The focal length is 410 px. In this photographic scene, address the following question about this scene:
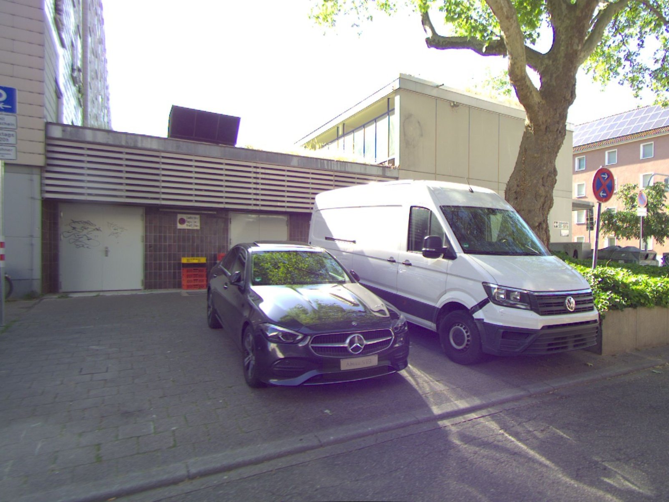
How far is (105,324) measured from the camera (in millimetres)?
6966

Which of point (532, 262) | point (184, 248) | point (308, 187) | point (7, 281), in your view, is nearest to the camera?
point (532, 262)

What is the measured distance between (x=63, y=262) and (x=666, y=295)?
43.5 ft

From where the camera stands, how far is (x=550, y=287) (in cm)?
492

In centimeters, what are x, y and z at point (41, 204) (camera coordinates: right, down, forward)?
(-703, -107, 1045)

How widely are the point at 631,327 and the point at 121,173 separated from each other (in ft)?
37.4

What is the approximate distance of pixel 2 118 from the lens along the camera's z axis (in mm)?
7058

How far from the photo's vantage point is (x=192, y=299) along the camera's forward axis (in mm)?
9622

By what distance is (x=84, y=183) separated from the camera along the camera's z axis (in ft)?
34.0

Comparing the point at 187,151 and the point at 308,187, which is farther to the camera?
the point at 308,187

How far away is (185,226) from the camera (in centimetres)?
1217

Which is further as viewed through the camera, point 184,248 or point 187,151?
point 184,248

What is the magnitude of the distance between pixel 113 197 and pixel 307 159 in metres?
5.32

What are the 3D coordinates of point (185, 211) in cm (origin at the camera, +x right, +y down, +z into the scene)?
(-425, -110, 1216)

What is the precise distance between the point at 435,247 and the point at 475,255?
60 cm

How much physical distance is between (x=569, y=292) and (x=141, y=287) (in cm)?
1059

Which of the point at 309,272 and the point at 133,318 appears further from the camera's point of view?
the point at 133,318

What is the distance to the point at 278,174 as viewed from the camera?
12508mm

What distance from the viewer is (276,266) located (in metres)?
7.51

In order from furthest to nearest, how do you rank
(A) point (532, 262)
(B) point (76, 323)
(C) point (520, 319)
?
(B) point (76, 323) > (A) point (532, 262) > (C) point (520, 319)

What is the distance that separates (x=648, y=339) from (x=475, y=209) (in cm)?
384

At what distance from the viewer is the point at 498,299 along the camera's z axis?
4.93 m

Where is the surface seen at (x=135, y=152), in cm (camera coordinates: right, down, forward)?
(-527, -252, 1139)
